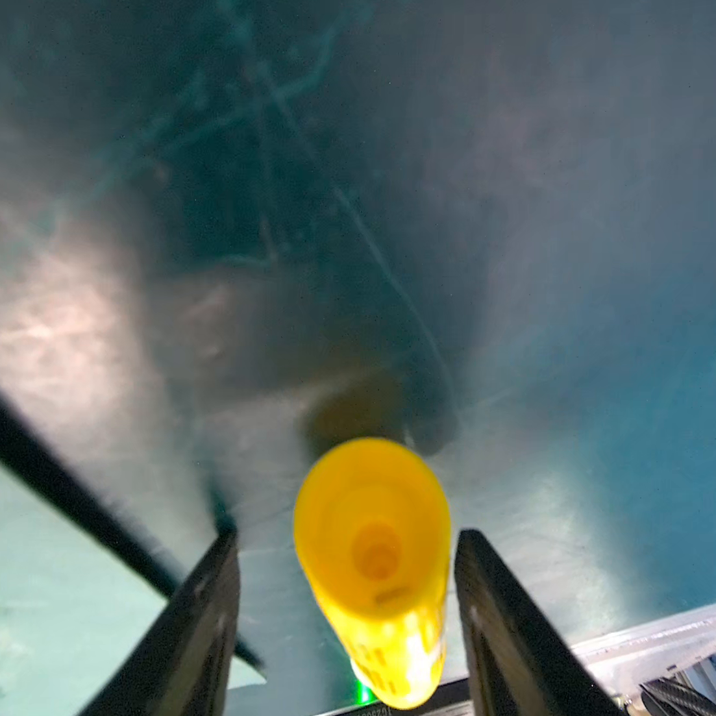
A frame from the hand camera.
The gripper is lined up with the yellow cap @ <371, 523> once it moves 1 mm to the right and 24 mm up.
